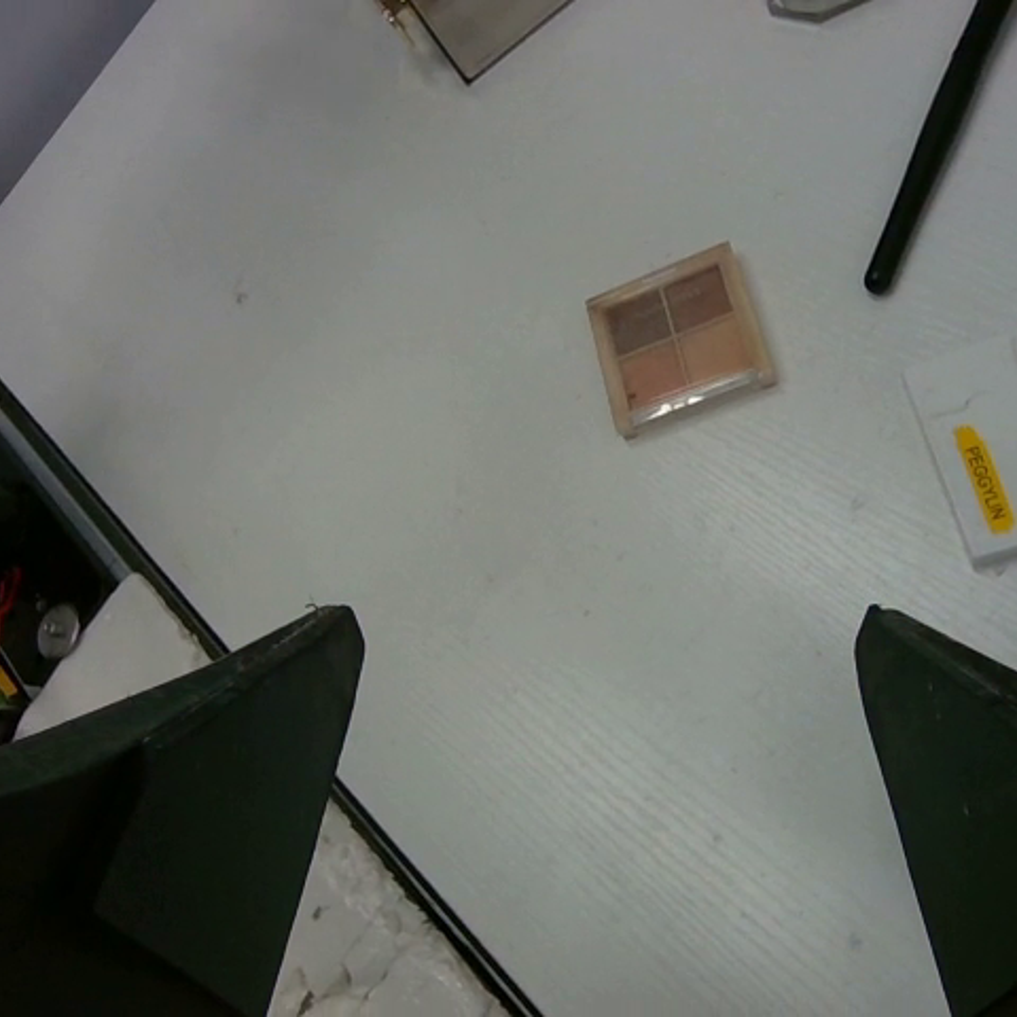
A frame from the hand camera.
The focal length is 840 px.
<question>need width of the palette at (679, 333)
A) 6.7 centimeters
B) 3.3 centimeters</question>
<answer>A</answer>
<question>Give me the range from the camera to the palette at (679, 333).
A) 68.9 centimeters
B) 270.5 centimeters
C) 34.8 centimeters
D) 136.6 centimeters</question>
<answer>C</answer>
